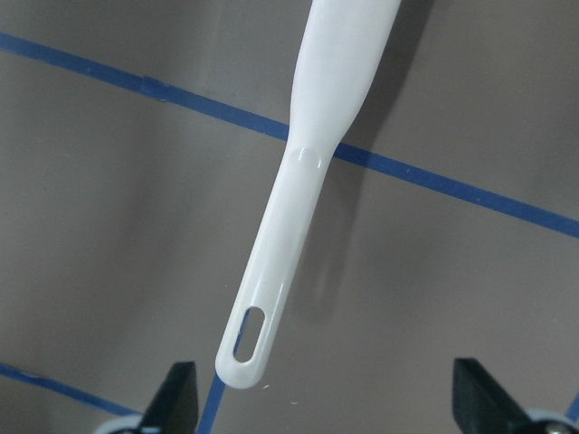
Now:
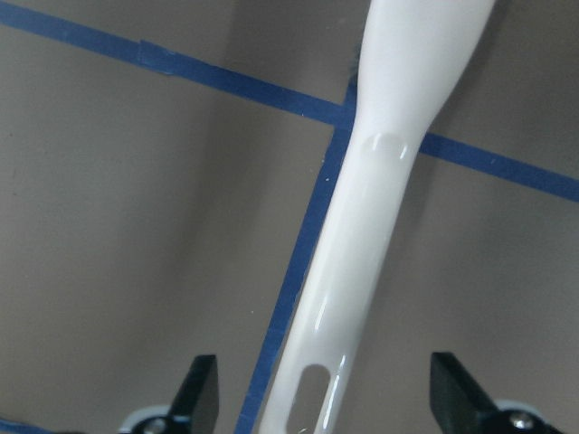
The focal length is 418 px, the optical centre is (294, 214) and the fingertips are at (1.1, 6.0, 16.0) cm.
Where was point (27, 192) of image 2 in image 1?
[55, 187]
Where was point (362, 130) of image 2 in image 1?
[291, 144]
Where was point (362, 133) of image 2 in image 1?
[291, 147]
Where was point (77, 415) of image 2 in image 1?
[85, 371]
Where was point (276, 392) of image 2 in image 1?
[228, 327]
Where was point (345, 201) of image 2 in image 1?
[278, 197]
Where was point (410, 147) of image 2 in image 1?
[324, 159]
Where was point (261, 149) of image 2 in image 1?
[233, 159]
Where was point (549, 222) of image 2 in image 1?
[452, 220]
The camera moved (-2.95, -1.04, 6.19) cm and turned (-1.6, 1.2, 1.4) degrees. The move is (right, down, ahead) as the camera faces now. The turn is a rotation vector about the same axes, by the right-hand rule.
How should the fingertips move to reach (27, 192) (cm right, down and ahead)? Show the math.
Same point in image 1: (55, 187)
Lens distortion: small
Without the rotation = (55, 187) rotated by (1.6, -1.2, -1.4) degrees = (42, 181)
Shift in x = 42 - 27 = 15 px
Pixels from centre = 42 - 294 = -252 px
Depth = (focal length × move right - pixels from centre × move ahead) / shift = (418 × (-2.95) - (-252) × 6.19) / 15 = (-1233.1 - (-1559.88)) / 15 = 326.78 / 15 = 21.8 cm
Right of the camera = (x - centre x) × depth / focal length = (27 - 294) × 21.8 / 418 = -13.9 cm
Down from the camera = (y - centre y) × depth / focal length = (192 - 214) × 21.8 / 418 = -1.1 cm
From the fingertips = (right, down, depth) - fingertips = (-13.9, -1.1, 21.8) - (1.1, 6.0, 16.0) = (-15.0, -7.1, 5.8) cm
Would closing now pinch that exact spot? no
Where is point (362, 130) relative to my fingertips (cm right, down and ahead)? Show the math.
Same point in image 1: (291, 144)
Lens distortion: small
Without the rotation = (291, 144) rotated by (1.6, -1.2, -1.4) degrees = (280, 132)
Shift in x = 280 - 362 = -82 px
Pixels from centre = 280 - 294 = -14 px
Depth = (focal length × move right - pixels from centre × move ahead) / shift = (418 × (-2.95) - (-14) × 6.19) / (-82) = (-1233.1 - (-86.66)) / (-82) = -1146.44 / (-82) = 14.0 cm
Right of the camera = (x - centre x) × depth / focal length = (362 - 294) × 14.0 / 418 = 2.3 cm
Down from the camera = (y - centre y) × depth / focal length = (130 - 214) × 14.0 / 418 = -2.8 cm
From the fingertips = (right, down, depth) - fingertips = (2.3, -2.8, 14.0) - (1.1, 6.0, 16.0) = (1.2, -8.8, -2.0) cm
Would closing now pinch that exact spot? no
